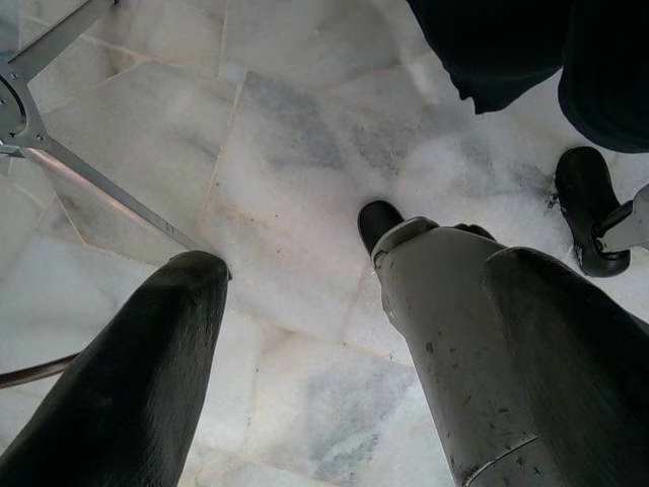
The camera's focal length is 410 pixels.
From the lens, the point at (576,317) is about 7 centimeters away.
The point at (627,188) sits 60 centimeters from the camera.
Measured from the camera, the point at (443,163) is 61 centimeters away.
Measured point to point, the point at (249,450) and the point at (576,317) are 73 centimeters apart.
